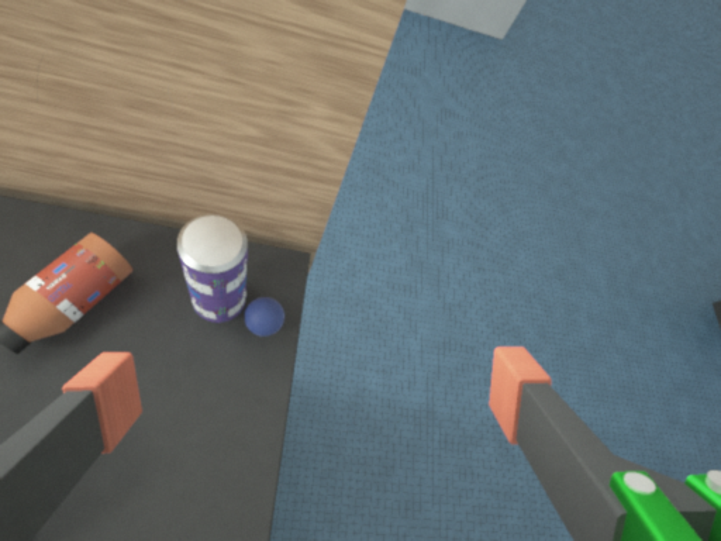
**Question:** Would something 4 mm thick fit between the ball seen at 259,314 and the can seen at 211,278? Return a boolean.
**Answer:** True

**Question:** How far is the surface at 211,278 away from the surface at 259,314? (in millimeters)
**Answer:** 91

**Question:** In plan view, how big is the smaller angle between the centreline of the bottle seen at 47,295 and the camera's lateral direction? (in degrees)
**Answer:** 57

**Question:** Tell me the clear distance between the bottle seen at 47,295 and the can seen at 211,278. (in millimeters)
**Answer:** 58

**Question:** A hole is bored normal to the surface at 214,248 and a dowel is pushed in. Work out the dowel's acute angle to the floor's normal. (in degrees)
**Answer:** 0

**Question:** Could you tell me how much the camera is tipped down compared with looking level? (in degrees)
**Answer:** 61

